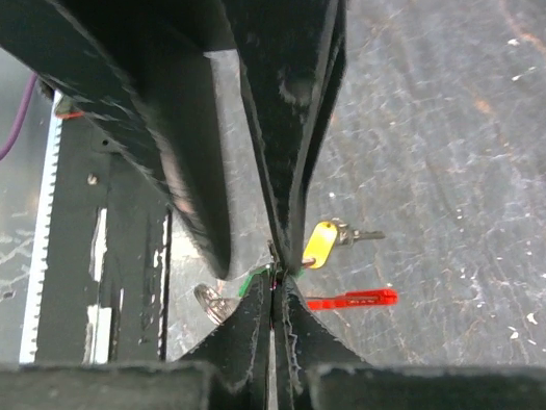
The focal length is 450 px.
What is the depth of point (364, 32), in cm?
51.1
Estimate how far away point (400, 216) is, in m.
0.46
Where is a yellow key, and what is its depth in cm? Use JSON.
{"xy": [325, 233], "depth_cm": 44.3}
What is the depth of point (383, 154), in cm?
47.2
